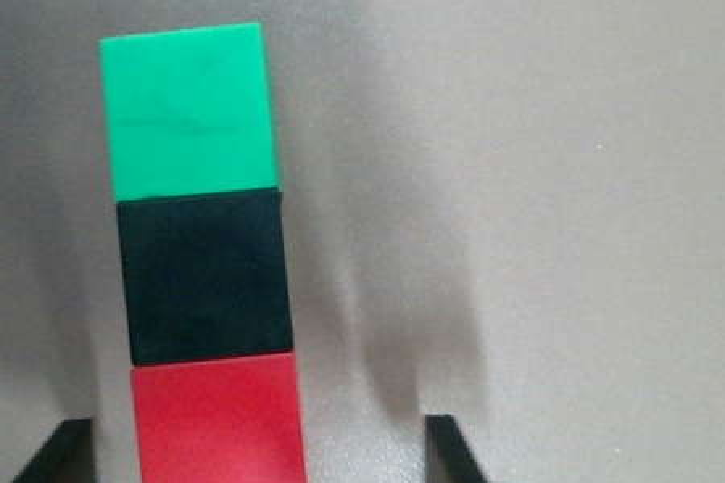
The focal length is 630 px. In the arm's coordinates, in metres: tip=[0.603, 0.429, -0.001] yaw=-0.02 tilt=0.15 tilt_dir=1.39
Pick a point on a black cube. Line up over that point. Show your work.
Black cube: at (205, 272)
Where the gripper would land: (259, 433)
Gap right in the image ≈ -0.010 m
Gap up in the image ≈ 0.045 m
Image right, in the arm's axes = (cos(yaw), sin(yaw)) = (cos(-0.02), sin(-0.02)) = (1.000, -0.020)
Image up, in the arm's axes = (-sin(yaw), cos(yaw)) = (0.020, 1.000)
Move = gap right × image right + gap up × image up = -0.010 × (1.000, -0.020) + 0.045 × (0.020, 1.000) = (-0.009, 0.045) m
New position = tip + move = (0.603, 0.429) + (-0.009, 0.045) = (0.594, 0.474) m
Distance to move = √((-0.009)² + 0.045²) = 0.046 m
Lined up before the move (within 0.02 m)? 0.046 ≥ 0.02, so no
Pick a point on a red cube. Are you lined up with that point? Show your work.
Red cube: at (221, 438)
Where the gripper would land: (259, 433)
Gap right in the image ≈ -0.006 m
Gap up in the image ≈ 0.011 m
Image right, in the arm's axes = (cos(yaw), sin(yaw)) = (cos(-0.02), sin(-0.02)) = (1.000, -0.020)
Image up, in the arm's axes = (-sin(yaw), cos(yaw)) = (0.020, 1.000)
Move = gap right × image right + gap up × image up = -0.006 × (1.000, -0.020) + 0.011 × (0.020, 1.000) = (-0.006, 0.011) m
New position = tip + move = (0.603, 0.429) + (-0.006, 0.011) = (0.597, 0.440) m
Distance to move = √((-0.006)² + 0.011²) = 0.013 m
Lined up (within 0.02 m)? 0.013 < 0.02, so yes
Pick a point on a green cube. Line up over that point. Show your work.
Green cube: at (184, 107)
Where the gripper would land: (259, 433)
Gap right in the image ≈ -0.014 m
Gap up in the image ≈ 0.080 m
Image right, in the arm's axes = (cos(yaw), sin(yaw)) = (cos(-0.02), sin(-0.02)) = (1.000, -0.020)
Image up, in the arm's axes = (-sin(yaw), cos(yaw)) = (0.020, 1.000)
Move = gap right × image right + gap up × image up = -0.014 × (1.000, -0.020) + 0.080 × (0.020, 1.000) = (-0.012, 0.080) m
New position = tip + move = (0.603, 0.429) + (-0.012, 0.080) = (0.591, 0.509) m
Distance to move = √((-0.012)² + 0.080²) = 0.081 m
Lined up before the move (within 0.02 m)? 0.081 ≥ 0.02, so no
